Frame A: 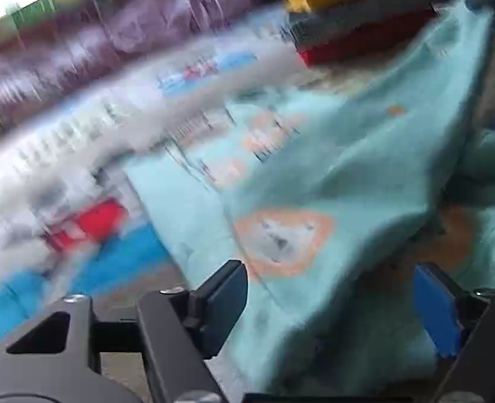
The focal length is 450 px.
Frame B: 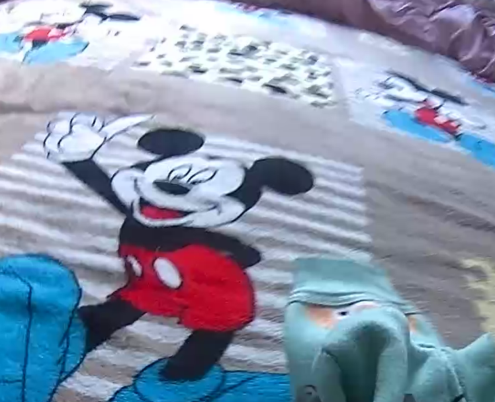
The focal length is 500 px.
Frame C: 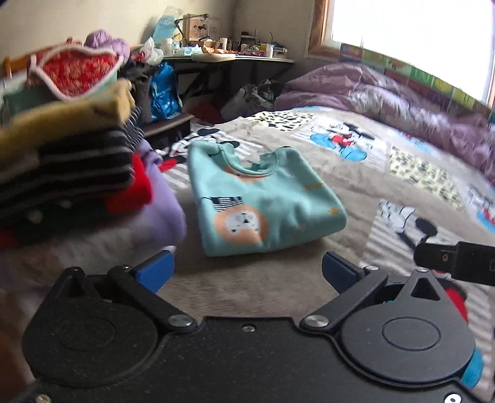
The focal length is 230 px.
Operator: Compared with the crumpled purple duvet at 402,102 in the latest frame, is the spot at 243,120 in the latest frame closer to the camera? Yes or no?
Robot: Yes.
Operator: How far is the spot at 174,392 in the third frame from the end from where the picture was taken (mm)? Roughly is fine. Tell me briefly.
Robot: 68 mm or so.
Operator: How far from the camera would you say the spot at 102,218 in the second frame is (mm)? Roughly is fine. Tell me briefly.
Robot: Somewhere near 327 mm.
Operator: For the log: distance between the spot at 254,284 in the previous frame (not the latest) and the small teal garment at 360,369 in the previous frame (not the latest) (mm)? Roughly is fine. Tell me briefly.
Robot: Looks like 159 mm.
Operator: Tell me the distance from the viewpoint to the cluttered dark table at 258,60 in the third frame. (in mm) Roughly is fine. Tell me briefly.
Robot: About 1251 mm from the camera.
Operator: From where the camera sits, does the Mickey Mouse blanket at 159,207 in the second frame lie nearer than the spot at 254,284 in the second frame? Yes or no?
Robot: No.
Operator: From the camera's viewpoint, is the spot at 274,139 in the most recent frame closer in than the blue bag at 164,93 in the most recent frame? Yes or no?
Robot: Yes.
